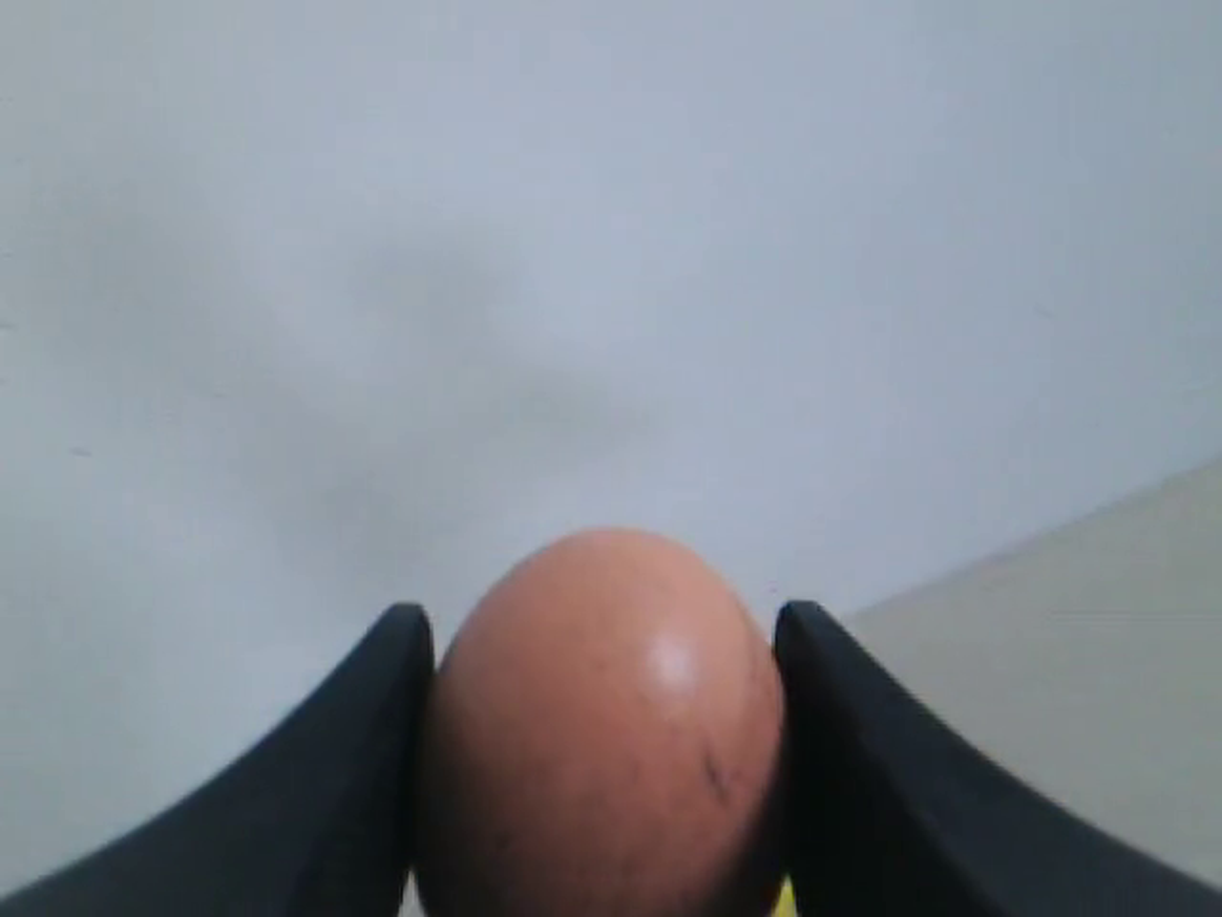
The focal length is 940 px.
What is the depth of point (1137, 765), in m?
0.321
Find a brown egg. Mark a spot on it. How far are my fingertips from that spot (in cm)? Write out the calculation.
Where the fingertips would meet: pixel (603, 669), depth ≈ 12.0 cm
Brown egg: pixel (600, 749), depth ≈ 8.3 cm
Ahead = object depth - fingertip depth = 8.3 - 12.0 = -3.7 cm
Right of the fingertips ≈ 0.0 cm
Down from the fingertips ≈ -0.3 cm
Straight-line distance = sqrt(ahead^2 + right^2 + down^2) = sqrt((-3.7)^2 + 0.0^2 + (-0.3)^2) = 3.7 cm
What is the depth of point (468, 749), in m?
0.089
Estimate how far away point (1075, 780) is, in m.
0.333
